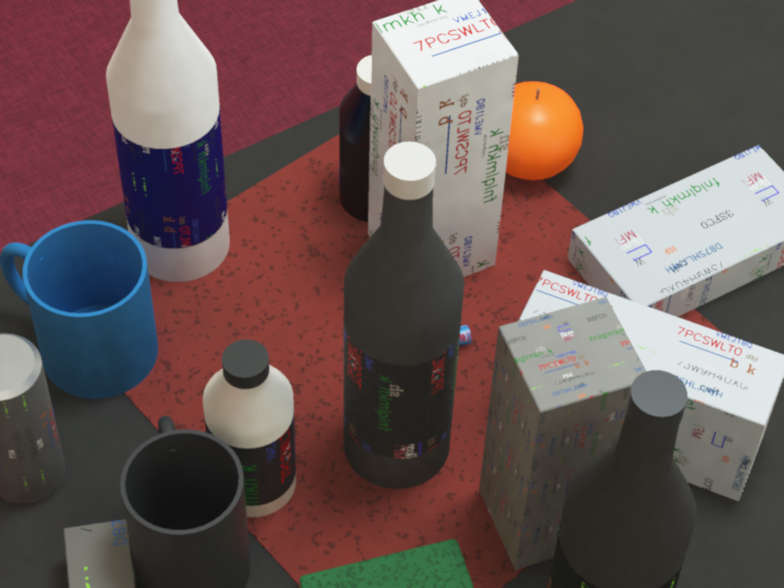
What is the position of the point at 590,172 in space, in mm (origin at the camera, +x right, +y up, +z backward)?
(159, 98, -1434)

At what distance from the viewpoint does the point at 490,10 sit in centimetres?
260.2

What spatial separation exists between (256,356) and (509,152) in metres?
0.34

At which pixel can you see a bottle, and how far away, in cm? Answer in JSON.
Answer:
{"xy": [630, 500], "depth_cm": 98.6}

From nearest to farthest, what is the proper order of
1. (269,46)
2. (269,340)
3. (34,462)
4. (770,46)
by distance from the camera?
1. (34,462)
2. (269,340)
3. (770,46)
4. (269,46)

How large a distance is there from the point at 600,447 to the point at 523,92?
0.37 metres

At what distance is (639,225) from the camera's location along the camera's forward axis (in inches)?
53.18

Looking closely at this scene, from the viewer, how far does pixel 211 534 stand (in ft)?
3.63

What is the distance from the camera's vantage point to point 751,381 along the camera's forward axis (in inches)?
46.89

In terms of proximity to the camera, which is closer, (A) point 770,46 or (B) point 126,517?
(B) point 126,517

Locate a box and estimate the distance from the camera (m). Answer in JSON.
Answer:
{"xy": [447, 111], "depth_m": 1.202}

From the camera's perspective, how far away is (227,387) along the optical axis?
44.92 inches

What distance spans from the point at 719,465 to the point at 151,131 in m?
0.45

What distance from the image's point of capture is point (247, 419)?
1.15 meters

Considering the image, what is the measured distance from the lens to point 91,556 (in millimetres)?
1165

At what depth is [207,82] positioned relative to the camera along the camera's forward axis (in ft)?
4.00

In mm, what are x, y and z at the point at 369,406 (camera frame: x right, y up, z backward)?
(-15, -74, -1175)

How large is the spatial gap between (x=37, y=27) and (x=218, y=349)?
4.483ft

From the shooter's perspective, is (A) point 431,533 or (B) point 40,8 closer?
(A) point 431,533
